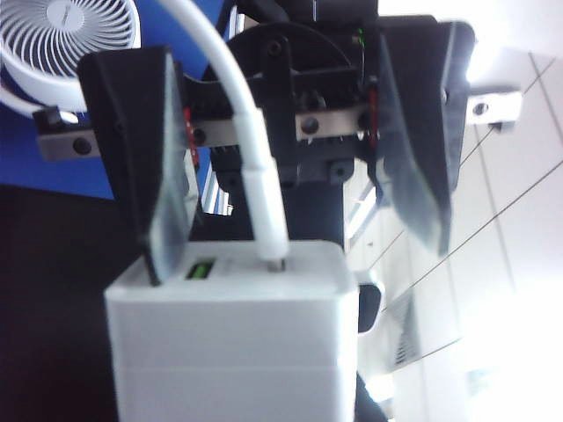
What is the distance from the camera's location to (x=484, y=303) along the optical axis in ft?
9.983

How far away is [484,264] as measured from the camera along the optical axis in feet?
10.303

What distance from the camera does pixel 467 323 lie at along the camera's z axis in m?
3.160

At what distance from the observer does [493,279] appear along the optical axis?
301.5 cm

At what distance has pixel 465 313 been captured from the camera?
126.27 inches

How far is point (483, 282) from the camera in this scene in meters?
3.095
